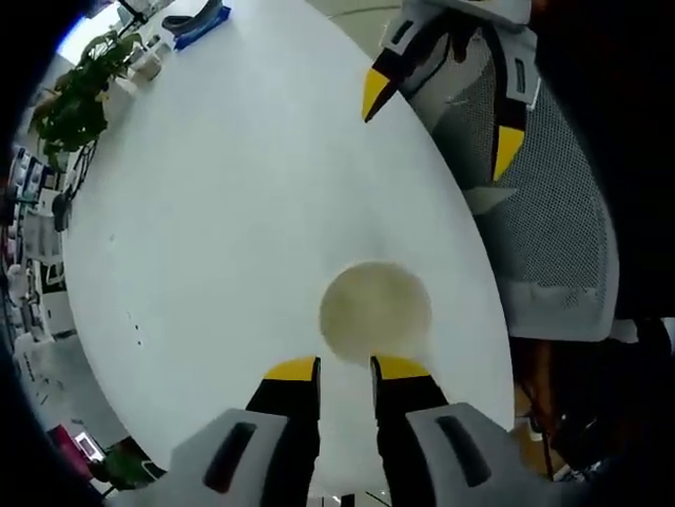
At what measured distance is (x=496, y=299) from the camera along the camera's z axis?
248 mm

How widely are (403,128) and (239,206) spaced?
0.24m

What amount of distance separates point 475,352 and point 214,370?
0.38 metres

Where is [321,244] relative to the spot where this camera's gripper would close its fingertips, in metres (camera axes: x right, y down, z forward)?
(-0.023, -0.061, 0.135)

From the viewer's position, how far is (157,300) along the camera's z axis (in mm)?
272

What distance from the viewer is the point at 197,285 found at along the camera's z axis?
267 millimetres

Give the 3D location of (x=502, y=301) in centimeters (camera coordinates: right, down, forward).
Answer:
(24.2, 7.3, 27.2)

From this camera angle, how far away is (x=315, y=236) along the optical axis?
259 mm

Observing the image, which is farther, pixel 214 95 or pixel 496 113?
pixel 214 95

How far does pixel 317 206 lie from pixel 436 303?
185mm

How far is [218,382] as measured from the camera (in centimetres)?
26.8

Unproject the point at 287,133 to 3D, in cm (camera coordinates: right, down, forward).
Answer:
(-7.4, -15.9, 26.0)

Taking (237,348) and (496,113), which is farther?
(237,348)

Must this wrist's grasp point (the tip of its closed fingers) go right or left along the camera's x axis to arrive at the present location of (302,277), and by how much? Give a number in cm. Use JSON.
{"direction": "left", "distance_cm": 4.6}

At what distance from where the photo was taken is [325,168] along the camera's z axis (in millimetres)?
259

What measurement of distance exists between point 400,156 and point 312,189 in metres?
0.12

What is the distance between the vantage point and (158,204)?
0.889 feet

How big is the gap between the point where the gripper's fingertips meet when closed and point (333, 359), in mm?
158

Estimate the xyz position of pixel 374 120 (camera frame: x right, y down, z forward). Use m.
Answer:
(0.041, -0.174, 0.255)

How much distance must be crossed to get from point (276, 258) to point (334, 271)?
72 mm

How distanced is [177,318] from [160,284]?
0.06 metres

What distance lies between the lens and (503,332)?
0.812ft

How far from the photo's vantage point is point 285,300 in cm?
26.1

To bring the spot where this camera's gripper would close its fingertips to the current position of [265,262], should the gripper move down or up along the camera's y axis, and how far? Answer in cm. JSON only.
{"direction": "up", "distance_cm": 4.0}
